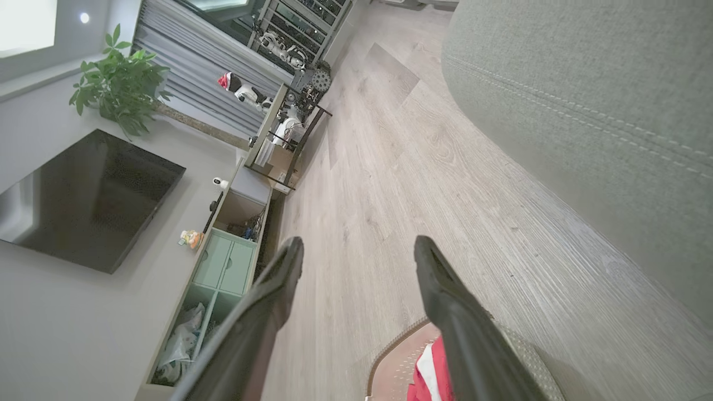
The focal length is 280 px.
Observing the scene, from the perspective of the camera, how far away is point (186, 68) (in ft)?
11.497

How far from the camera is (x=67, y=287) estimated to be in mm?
1524

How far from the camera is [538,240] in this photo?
0.522 meters

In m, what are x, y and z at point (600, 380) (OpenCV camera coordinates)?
(0.338, 0.247, 0.372)

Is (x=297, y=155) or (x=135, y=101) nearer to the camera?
(x=297, y=155)

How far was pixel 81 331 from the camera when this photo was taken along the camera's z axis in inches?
56.77

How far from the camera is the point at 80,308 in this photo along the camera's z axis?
150.0 centimetres

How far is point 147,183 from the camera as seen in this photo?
7.642 ft

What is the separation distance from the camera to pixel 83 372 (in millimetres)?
1335

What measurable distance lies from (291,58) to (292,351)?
9.878ft

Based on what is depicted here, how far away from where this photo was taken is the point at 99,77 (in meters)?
2.924

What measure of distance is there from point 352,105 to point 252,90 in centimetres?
189.4

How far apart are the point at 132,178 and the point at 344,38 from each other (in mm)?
2832

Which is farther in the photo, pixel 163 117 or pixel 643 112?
pixel 163 117

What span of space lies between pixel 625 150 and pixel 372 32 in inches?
104.98

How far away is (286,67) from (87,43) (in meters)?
2.252

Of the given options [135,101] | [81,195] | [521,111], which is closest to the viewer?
[521,111]

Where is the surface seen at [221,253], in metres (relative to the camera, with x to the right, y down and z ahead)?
(-0.857, 0.340, 1.786)

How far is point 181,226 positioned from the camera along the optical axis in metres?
2.199

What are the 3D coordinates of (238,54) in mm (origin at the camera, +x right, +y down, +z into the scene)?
(-1476, -1843, 3487)

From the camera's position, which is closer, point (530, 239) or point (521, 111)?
point (521, 111)

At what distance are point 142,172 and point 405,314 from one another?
2.636 metres

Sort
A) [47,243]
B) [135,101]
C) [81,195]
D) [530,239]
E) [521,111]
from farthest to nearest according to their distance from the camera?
[135,101]
[81,195]
[47,243]
[530,239]
[521,111]
